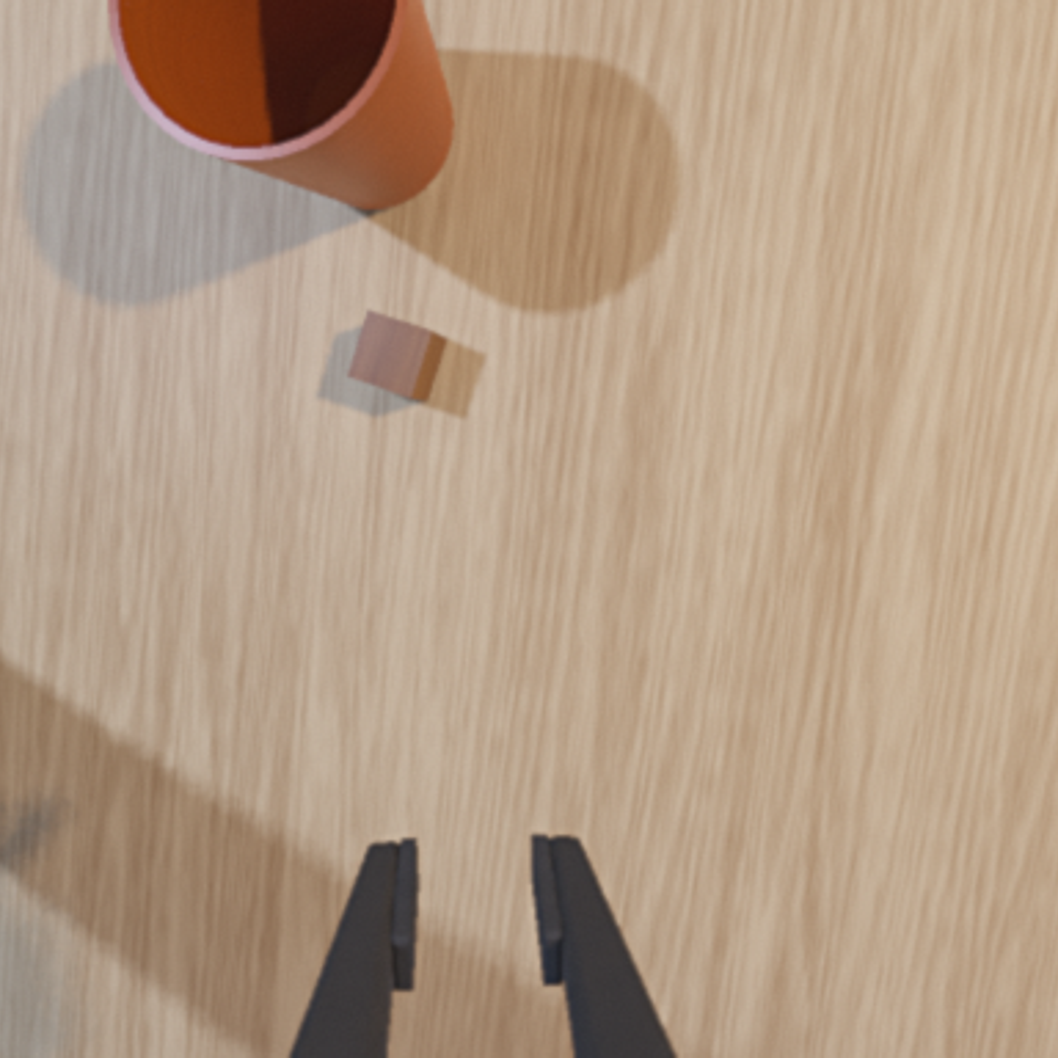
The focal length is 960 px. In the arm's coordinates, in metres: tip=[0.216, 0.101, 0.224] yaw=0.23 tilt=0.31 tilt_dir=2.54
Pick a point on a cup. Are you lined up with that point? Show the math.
Cup: pixel (296, 86)
Where the gripper would land: (607, 578)
Error right in the image ≈ -0.113 m
Error up in the image ≈ 0.189 m
Image right, in the arm's axes = (cos(yaw), sin(yaw)) = (cos(0.23), sin(0.23)) = (0.974, 0.228)
Image up, in the arm's axes = (-sin(yaw), cos(yaw)) = (-0.228, 0.974)
Move = error right * image right + error up * image up = -0.113 * (0.974, 0.228) + 0.189 * (-0.228, 0.974) = (-0.153, 0.158) m
Goal = tip + move = (0.216, 0.101) + (-0.153, 0.158) = (0.063, 0.259) m
Length of the move = sqrt((-0.153)^2 + 0.158^2) = 0.220 m
Lined up (within 0.02 m)? 0.220 >= 0.02, so no
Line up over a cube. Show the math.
Cube: pixel (398, 356)
Where the gripper would land: (607, 578)
Error right in the image ≈ -0.073 m
Error up in the image ≈ 0.086 m
Image right, in the arm's axes = (cos(yaw), sin(yaw)) = (cos(0.23), sin(0.23)) = (0.974, 0.228)
Image up, in the arm's axes = (-sin(yaw), cos(yaw)) = (-0.228, 0.974)
Move = error right * image right + error up * image up = -0.073 * (0.974, 0.228) + 0.086 * (-0.228, 0.974) = (-0.091, 0.067) m
Goal = tip + move = (0.216, 0.101) + (-0.091, 0.067) = (0.125, 0.168) m
Length of the move = sqrt((-0.091)^2 + 0.067^2) = 0.113 m
Lined up to begin with (within 0.02 m)? 0.113 >= 0.02, so no
